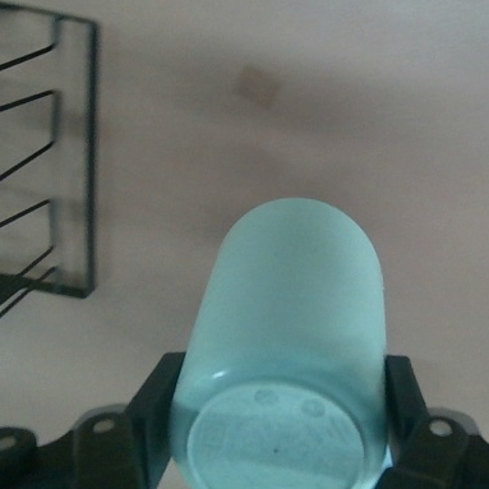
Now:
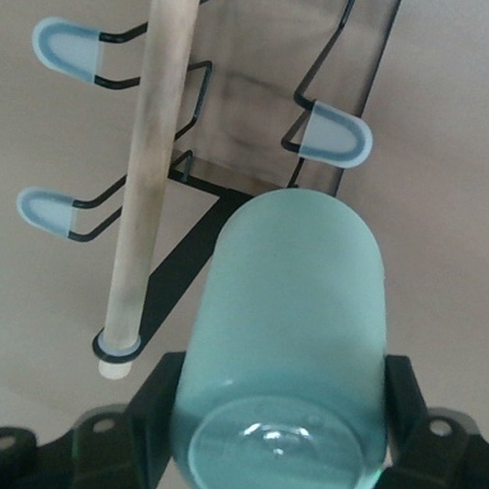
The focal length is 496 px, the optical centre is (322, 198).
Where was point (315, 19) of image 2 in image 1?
[38, 137]
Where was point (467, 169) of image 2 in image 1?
[189, 235]
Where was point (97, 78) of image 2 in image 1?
out of view
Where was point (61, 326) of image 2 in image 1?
out of view
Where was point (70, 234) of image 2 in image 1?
out of view
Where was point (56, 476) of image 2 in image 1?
on the gripper
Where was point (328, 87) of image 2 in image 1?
[63, 186]
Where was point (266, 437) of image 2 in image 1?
moved
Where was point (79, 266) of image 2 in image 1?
out of view
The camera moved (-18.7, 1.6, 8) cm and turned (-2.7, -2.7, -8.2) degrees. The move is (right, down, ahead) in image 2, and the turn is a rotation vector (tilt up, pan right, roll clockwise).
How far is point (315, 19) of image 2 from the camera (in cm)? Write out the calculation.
Match in image 1: (38, 137)
Lens distortion: small
With the camera's turn undone = (38, 137) rotated by (2.7, 2.7, 8.2) degrees = (79, 77)
Shift in x = 79 - 315 = -236 px
Pixels from centre = 79 - 322 = -243 px
Depth = (focal length · move right - pixels from centre · move ahead) / shift = (496 · (-18.7) - (-243) · 8) / (-236) = (-9275.2 - (-1944)) / (-236) = -7331.2 / (-236) = 31.1 cm
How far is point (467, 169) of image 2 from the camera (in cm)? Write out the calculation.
Match in image 1: (189, 235)
Lens distortion: small
With the camera's turn undone = (189, 235) rotated by (2.7, 2.7, 8.2) degrees = (212, 194)
Shift in x = 212 - 467 = -255 px
Pixels from centre = 212 - 322 = -110 px
Depth = (focal length · move right - pixels from centre · move ahead) / shift = (496 · (-18.7) - (-110) · 8) / (-255) = (-9275.2 - (-880)) / (-255) = -8395.2 / (-255) = 32.9 cm
